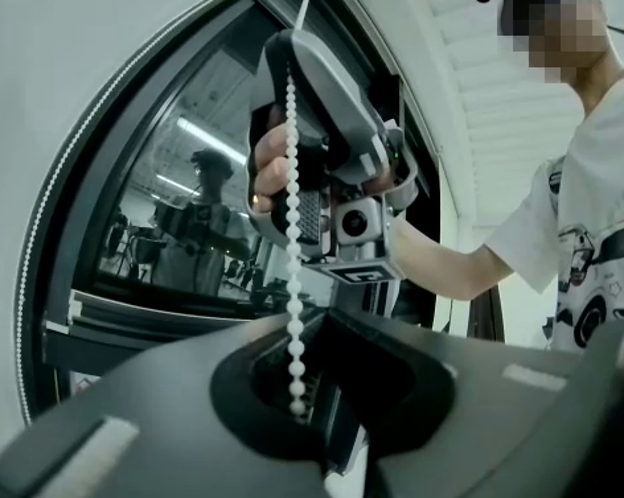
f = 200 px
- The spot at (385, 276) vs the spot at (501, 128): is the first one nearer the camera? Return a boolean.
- True
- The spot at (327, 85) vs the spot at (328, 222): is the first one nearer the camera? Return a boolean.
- True
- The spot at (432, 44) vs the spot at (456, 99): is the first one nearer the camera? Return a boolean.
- True
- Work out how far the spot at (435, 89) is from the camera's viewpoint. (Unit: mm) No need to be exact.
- Approx. 842 mm
